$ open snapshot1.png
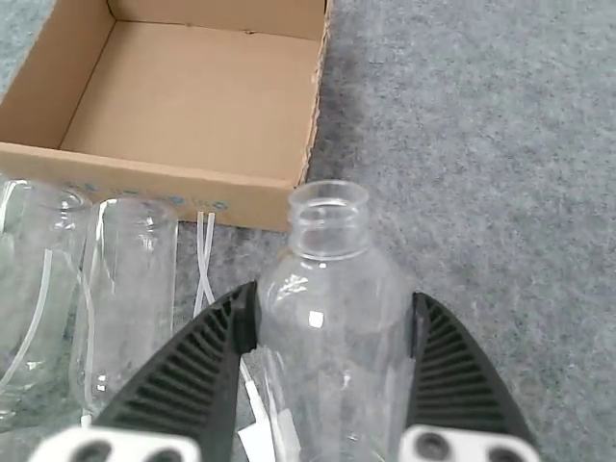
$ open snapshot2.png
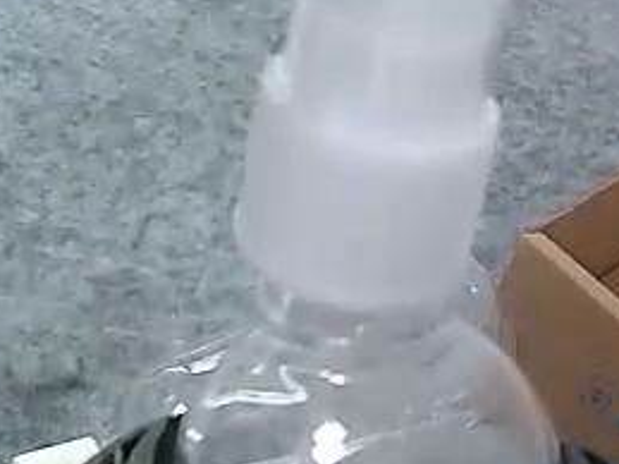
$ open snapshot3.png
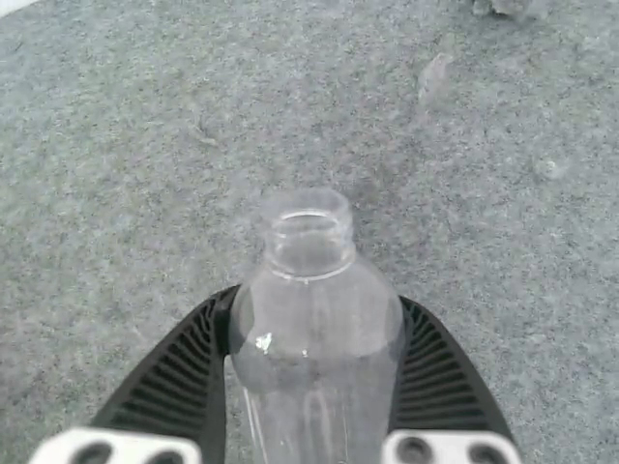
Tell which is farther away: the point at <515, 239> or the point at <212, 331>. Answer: point at <515, 239>
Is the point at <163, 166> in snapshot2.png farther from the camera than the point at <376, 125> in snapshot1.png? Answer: yes
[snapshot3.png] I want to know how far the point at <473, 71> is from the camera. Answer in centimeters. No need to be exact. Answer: 33
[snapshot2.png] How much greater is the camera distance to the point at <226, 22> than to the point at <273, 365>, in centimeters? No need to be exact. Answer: 26
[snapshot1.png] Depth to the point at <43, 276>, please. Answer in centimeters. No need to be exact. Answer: 24
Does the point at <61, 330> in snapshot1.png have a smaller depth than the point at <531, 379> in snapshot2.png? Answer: yes
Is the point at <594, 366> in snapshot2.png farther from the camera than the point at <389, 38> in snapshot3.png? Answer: no
